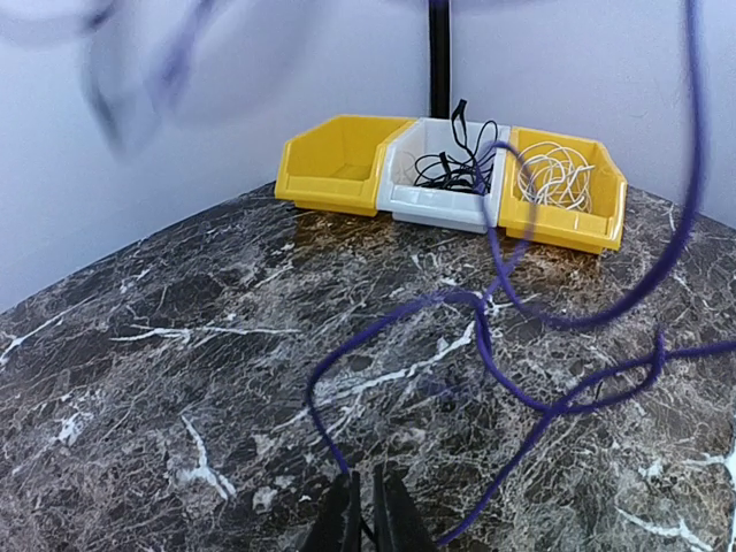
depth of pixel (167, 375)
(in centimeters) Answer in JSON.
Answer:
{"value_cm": 26.0}
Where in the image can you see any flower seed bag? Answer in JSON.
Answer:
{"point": null}
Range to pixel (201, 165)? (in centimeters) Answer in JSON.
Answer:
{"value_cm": 49.3}
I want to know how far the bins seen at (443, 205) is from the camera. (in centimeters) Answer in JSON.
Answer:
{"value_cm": 36.8}
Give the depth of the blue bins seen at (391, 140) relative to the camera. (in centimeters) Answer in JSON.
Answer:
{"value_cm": null}
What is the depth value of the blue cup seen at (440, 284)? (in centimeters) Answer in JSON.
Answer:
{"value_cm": null}
